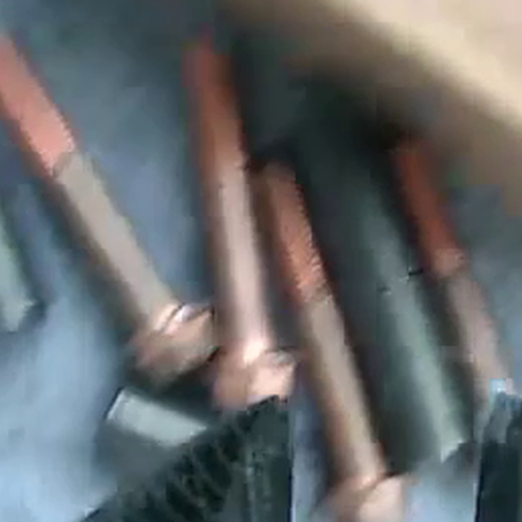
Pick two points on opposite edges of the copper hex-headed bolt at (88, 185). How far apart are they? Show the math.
Actual size ≈ 7.5 cm
Edges: (4, 35), (191, 369)
Size in the image = √((191 − 4)² + (369 − 35)²) = 383 px
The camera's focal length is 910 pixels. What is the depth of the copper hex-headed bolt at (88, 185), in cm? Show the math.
Distance from the camera = focal length × actual size / size in the image = 910 × 7.5 / 383 = 17.8 cm
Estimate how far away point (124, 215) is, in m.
0.178
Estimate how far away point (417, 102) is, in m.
0.163
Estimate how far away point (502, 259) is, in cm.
18.8
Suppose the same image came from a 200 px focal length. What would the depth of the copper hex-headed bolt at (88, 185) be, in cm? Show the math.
Distance from the camera = focal length × actual size / size in the image = 200 × 7.5 / 383 = 3.9 cm
